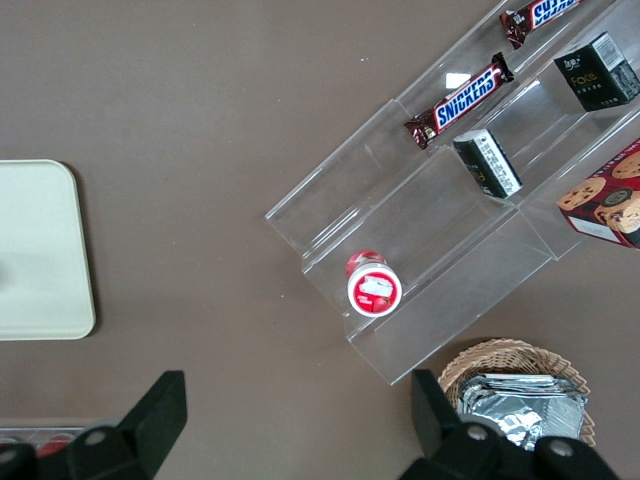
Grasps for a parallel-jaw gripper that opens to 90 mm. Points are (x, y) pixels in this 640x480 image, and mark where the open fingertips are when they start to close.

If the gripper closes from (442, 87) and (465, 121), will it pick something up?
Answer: No

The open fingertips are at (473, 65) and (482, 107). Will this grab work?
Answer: Yes

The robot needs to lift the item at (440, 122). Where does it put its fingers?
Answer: [[450, 85], [470, 113]]

